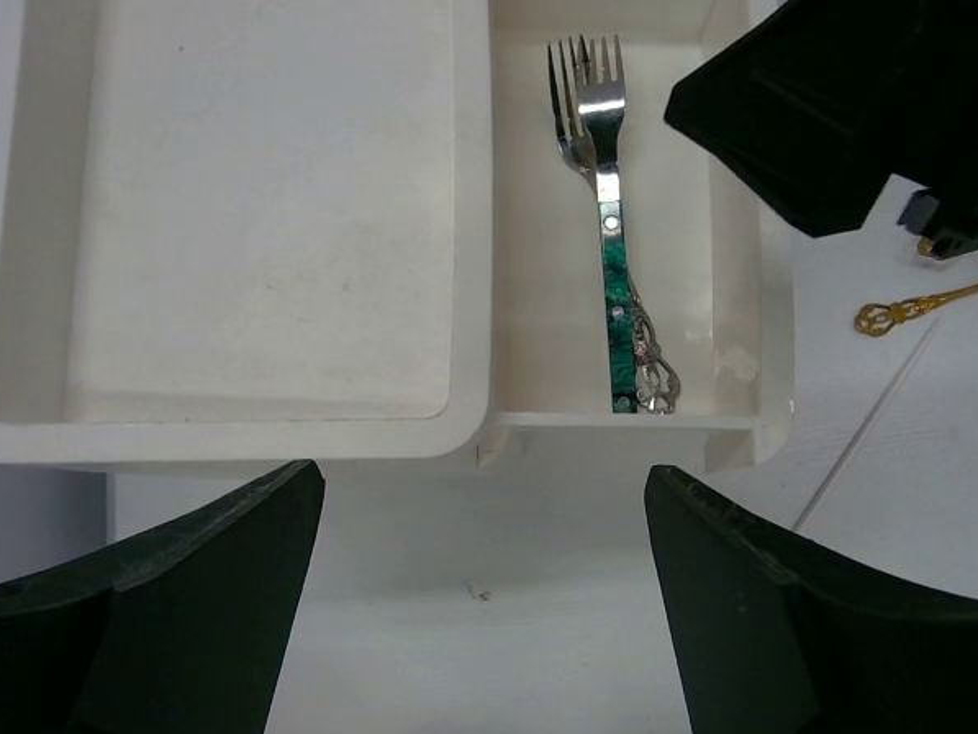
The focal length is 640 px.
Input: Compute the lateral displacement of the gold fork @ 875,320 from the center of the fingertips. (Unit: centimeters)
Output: right: 28.4 centimeters
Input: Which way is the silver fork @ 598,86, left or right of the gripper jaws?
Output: right
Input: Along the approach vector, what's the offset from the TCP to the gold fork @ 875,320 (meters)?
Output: 0.274 meters
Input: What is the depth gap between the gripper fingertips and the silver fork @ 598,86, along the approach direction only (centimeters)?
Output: 26.0 centimeters
